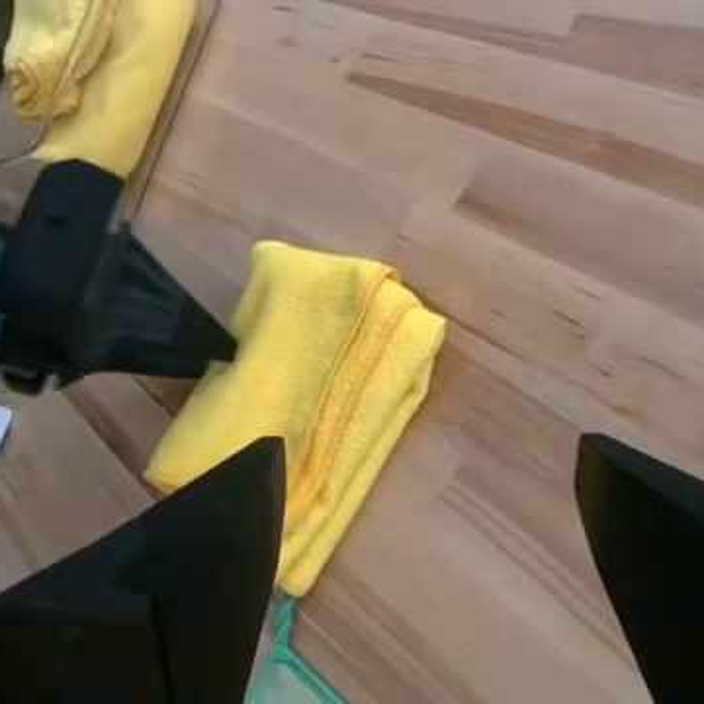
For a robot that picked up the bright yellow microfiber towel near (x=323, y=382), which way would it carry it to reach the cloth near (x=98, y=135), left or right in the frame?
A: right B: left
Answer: B
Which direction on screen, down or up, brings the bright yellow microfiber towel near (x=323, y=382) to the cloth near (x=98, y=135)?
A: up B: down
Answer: A
